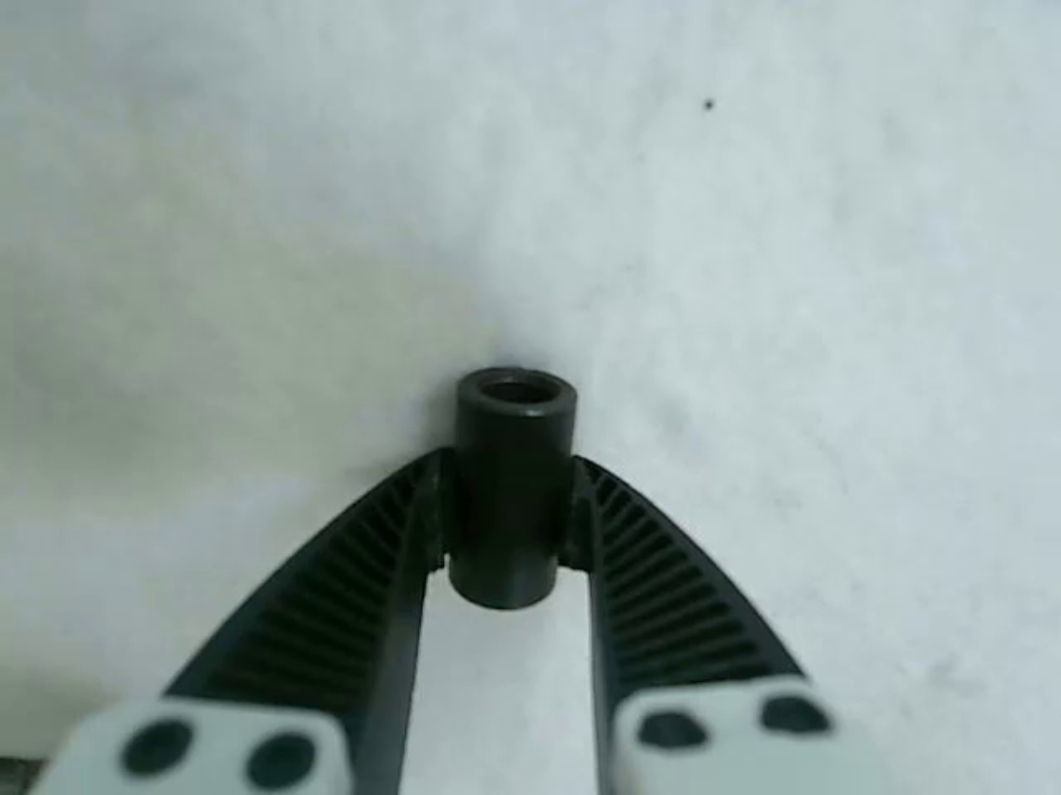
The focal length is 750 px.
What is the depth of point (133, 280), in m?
0.14
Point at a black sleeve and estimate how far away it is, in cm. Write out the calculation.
Location: (514, 444)
Opposite edges: (460, 485), (569, 490)
Span in pixels = √((569 − 460)² + (490 − 485)²) = 109 px
Physical span ≈ 1.9 cm
Depth = focal length × physical span ÷ span in pixels = 750 × 1.9 ÷ 109 = 13.1 cm
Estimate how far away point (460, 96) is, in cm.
12.6
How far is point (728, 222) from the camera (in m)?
0.14
